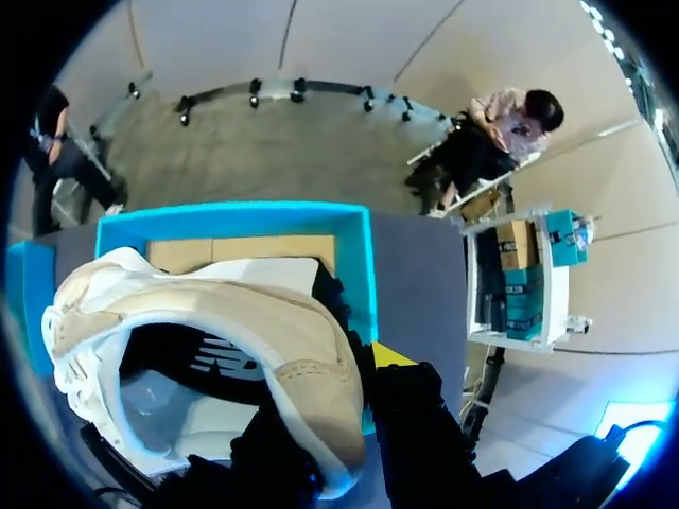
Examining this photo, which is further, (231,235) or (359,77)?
(359,77)

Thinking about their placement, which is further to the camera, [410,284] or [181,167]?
[181,167]

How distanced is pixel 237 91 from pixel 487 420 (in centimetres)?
326.2

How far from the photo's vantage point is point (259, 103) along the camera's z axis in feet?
3.664

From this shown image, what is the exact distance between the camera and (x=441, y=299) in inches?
18.34

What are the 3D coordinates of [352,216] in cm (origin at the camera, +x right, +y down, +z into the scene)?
(-0.3, -5.6, 28.3)

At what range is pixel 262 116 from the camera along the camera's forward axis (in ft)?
3.667

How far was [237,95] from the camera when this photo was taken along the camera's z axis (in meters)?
1.066

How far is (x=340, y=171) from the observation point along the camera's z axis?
124.3cm

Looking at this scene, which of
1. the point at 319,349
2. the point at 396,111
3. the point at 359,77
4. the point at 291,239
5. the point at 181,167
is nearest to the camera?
the point at 319,349

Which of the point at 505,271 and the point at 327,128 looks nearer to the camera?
the point at 505,271

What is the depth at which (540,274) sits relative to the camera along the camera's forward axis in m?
1.085

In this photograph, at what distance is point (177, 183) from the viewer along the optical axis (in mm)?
904

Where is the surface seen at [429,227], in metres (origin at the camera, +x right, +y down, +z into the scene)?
(0.165, -0.074, 0.474)

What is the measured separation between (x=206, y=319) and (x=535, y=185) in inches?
91.21

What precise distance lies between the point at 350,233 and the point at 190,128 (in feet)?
4.793

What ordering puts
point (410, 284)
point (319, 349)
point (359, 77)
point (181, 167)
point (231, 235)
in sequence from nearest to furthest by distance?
point (319, 349), point (231, 235), point (410, 284), point (181, 167), point (359, 77)

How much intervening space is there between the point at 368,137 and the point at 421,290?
1275 mm

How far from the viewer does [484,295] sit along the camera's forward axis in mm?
1314

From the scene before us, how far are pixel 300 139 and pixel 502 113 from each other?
118.5cm

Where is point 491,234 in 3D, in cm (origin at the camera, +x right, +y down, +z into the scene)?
(88.8, -16.8, 125.1)

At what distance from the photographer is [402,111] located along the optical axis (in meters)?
1.502

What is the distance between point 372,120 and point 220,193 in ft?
3.754
